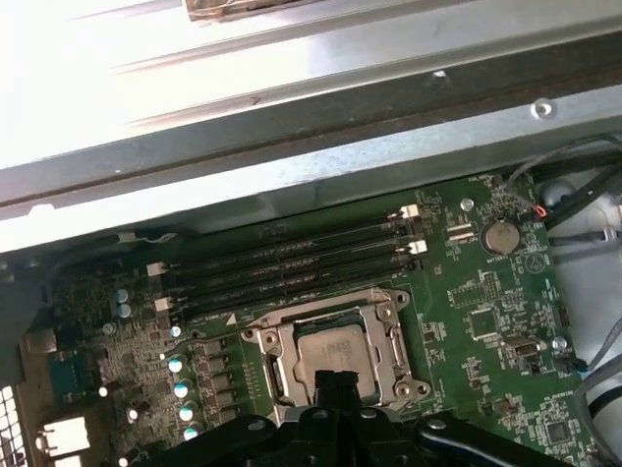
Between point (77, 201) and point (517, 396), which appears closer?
point (77, 201)

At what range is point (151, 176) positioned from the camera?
0.287ft

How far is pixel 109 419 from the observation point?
225 mm

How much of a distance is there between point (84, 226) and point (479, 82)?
94mm

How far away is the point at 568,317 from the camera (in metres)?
0.25

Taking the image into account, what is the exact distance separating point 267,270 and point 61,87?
0.630 ft

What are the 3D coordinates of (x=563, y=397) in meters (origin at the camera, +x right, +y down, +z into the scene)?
(0.153, 0.099, 0.232)

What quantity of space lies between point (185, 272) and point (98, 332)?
0.06 meters

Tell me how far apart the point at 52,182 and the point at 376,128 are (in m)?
0.07

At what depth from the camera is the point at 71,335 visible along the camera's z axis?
22.2cm

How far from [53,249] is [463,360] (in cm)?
22.5

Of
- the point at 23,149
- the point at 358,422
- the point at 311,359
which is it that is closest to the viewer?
the point at 358,422

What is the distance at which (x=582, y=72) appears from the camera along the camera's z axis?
8.8cm

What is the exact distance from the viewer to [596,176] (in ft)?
0.81

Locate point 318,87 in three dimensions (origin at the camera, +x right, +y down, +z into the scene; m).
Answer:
(0.005, -0.099, 0.265)

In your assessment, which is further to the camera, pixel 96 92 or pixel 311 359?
pixel 96 92

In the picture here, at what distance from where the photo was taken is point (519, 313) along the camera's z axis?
9.23 inches

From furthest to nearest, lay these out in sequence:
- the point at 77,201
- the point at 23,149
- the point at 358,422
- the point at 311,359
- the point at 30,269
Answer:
the point at 23,149 > the point at 311,359 > the point at 30,269 > the point at 358,422 > the point at 77,201

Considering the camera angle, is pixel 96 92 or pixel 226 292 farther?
pixel 96 92

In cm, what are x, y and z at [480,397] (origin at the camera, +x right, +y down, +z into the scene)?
(10.2, 9.9, 23.2)

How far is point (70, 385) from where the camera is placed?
0.22 metres

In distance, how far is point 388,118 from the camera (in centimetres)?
8.8

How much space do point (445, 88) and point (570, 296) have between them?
224mm
